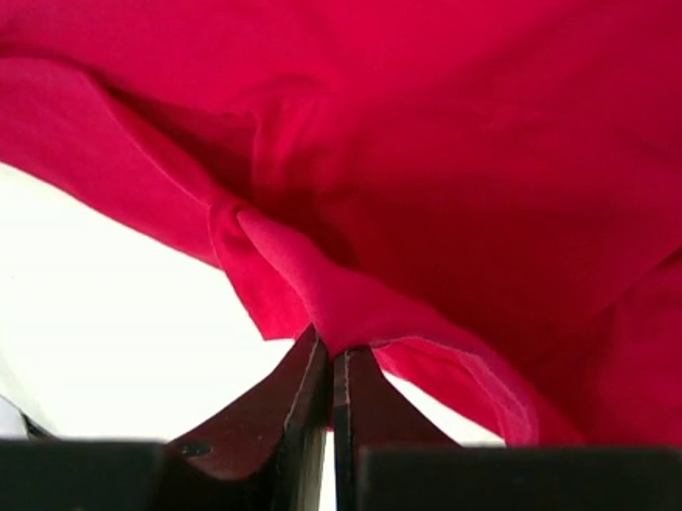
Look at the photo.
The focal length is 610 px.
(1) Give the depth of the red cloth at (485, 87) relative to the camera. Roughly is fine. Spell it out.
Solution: Twenty-three centimetres
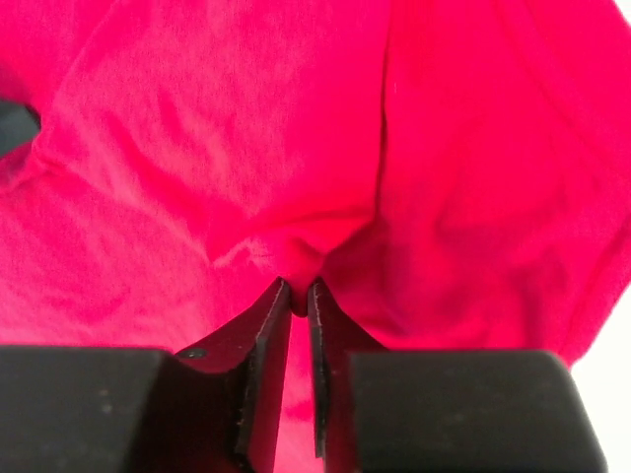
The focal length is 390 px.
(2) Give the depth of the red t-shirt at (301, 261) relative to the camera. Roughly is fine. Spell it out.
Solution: Fourteen centimetres
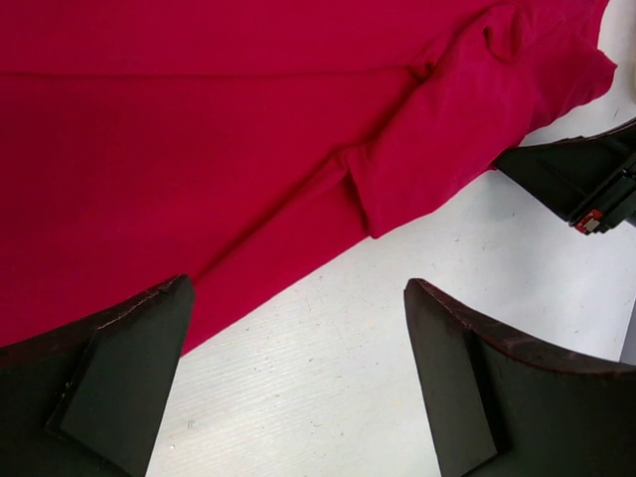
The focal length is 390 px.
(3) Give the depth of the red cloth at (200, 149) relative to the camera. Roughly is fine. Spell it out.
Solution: Twenty-two centimetres
